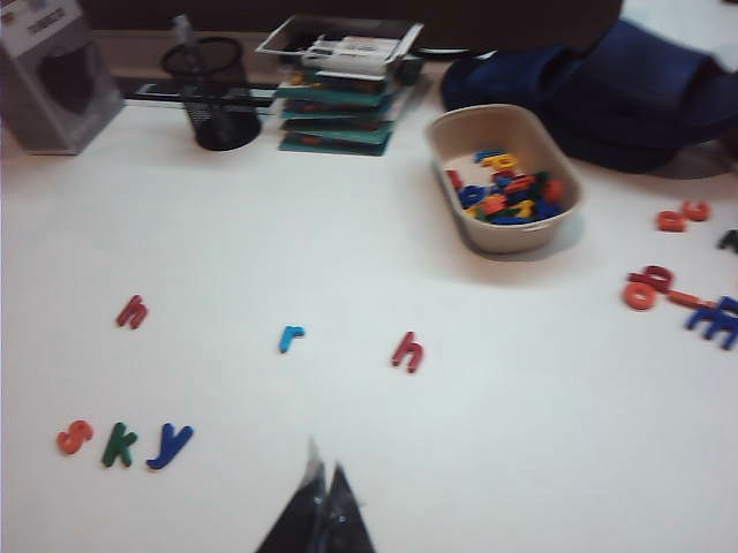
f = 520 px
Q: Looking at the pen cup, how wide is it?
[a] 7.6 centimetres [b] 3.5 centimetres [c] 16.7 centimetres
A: a
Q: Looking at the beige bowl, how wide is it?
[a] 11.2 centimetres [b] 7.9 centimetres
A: a
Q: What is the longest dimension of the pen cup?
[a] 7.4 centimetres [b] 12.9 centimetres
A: b
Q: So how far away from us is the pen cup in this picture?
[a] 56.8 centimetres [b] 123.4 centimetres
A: a
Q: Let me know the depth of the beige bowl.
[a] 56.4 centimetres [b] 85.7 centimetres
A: a
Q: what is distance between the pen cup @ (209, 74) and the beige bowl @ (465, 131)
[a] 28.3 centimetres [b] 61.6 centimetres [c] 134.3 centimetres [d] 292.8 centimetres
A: a
